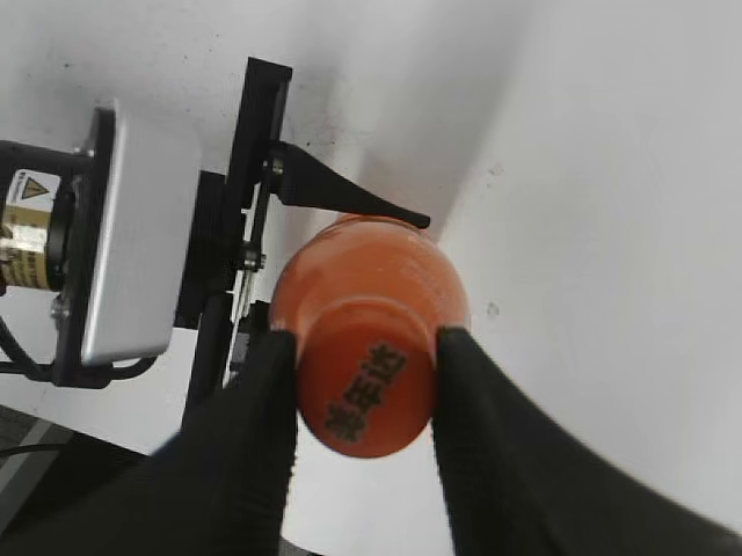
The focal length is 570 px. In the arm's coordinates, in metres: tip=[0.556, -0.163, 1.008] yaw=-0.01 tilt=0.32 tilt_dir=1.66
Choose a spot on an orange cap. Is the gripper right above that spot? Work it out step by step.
Orange cap: pixel (366, 375)
Spot straight below the gripper: (368, 376)
Offset right in the image ~ 0.000 m
Offset up in the image ~ 0.005 m
Image right, in the arm's axes = (cos(yaw), sin(yaw)) = (cos(-0.01), sin(-0.01)) = (1.000, -0.010)
Image up, in the arm's axes = (-sin(yaw), cos(yaw)) = (0.010, 1.000)
Move = offset right * image right + offset up * image up = 0.000 * (1.000, -0.010) + 0.005 * (0.010, 1.000) = (0.000, 0.005) m
Goal = tip + move = (0.556, -0.163) + (0.000, 0.005) = (0.556, -0.158) m
Length of the move = sqrt(0.000**2 + 0.005**2) = 0.005 m
Lined up (within 0.02 m)? 0.005 < 0.02, so yes
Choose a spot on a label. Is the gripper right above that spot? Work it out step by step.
Label: pixel (31, 191)
Spot straight below the gripper: (368, 376)
Offset right in the image ~ -0.116 m
Offset up in the image ~ 0.040 m
Image right, in the arm's axes = (cos(yaw), sin(yaw)) = (cos(-0.01), sin(-0.01)) = (1.000, -0.010)
Image up, in the arm's axes = (-sin(yaw), cos(yaw)) = (0.010, 1.000)
Move = offset right * image right + offset up * image up = -0.116 * (1.000, -0.010) + 0.040 * (0.010, 1.000) = (-0.116, 0.041) m
Goal = tip + move = (0.556, -0.163) + (-0.116, 0.041) = (0.440, -0.122) m
Length of the move = sqrt((-0.116)**2 + 0.041**2) = 0.123 m
Lined up (within 0.02 m)? 0.123 >= 0.02, so no
